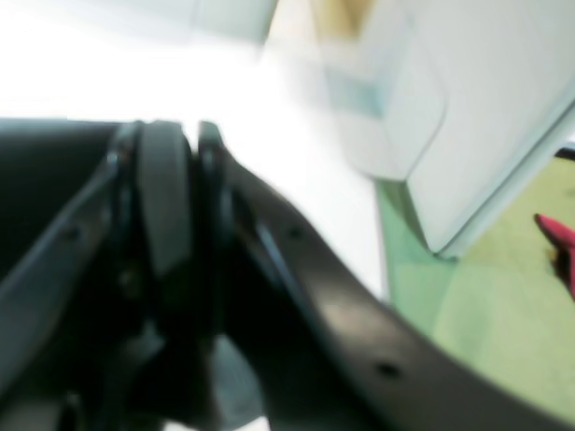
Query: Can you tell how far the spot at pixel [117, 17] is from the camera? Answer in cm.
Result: 67.7 centimeters
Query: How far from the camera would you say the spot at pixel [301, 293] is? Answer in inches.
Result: 2.8 inches
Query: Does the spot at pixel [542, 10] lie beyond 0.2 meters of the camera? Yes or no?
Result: Yes
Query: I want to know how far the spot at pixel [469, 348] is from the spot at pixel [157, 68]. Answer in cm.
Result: 45.4 centimeters
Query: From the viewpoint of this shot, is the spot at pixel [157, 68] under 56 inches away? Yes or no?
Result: Yes
